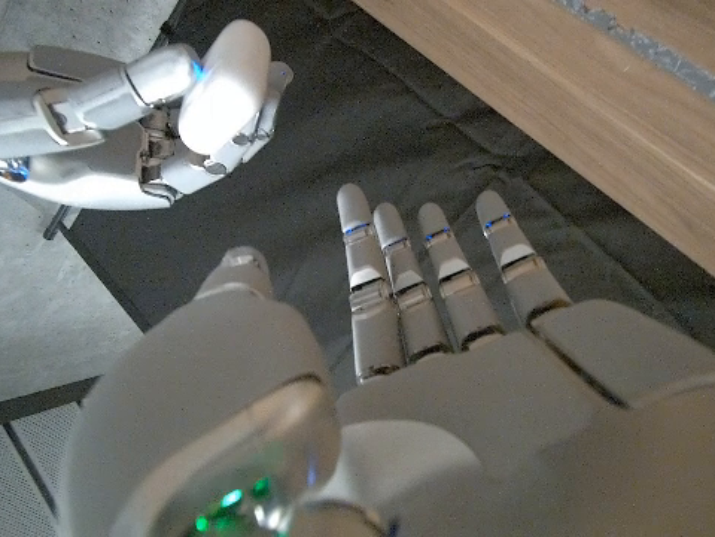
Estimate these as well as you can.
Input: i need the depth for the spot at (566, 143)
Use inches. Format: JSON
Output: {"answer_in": 16.2}
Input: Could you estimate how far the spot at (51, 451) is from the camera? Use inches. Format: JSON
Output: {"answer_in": 47.4}
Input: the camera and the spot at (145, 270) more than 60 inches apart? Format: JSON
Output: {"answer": false}
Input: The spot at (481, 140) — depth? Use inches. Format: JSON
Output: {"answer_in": 20.5}
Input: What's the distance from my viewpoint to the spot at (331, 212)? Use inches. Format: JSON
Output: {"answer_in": 25.4}
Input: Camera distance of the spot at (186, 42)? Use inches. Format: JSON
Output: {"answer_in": 31.4}
